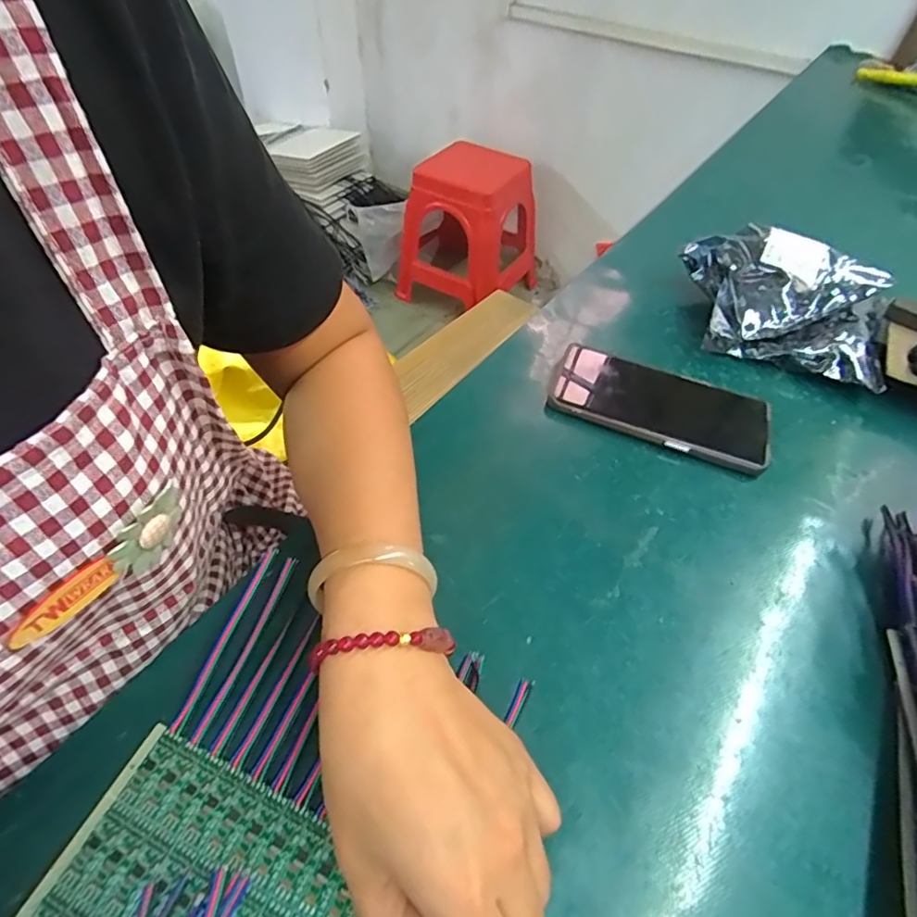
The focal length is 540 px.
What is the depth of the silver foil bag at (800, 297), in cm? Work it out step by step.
Opposite edges: (679, 256), (887, 309)
Physical span ≈ 18.6 cm
Span in the image = √((887 − 679)² + (309 − 256)²) = 215 px
Depth = focal length × physical span ÷ span in the image = 540 × 18.6 ÷ 215 = 46.7 cm
